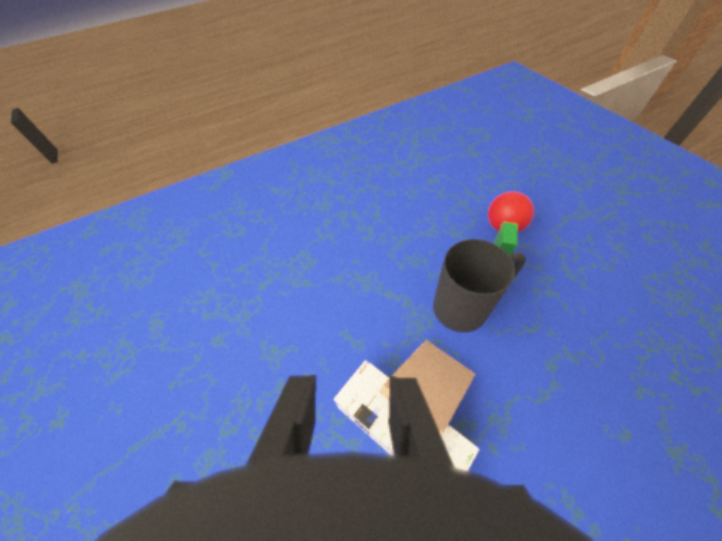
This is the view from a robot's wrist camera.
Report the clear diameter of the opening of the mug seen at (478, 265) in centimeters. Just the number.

7.1

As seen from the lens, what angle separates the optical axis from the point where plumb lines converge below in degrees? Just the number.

34

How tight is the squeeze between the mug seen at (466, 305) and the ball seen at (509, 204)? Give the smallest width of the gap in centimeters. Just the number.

7.8

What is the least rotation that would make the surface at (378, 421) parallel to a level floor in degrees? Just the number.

0

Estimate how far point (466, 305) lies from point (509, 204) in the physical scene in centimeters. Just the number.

18.7

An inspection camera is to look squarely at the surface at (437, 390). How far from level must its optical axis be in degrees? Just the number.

57

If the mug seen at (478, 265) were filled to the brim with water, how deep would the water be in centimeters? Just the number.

9.1

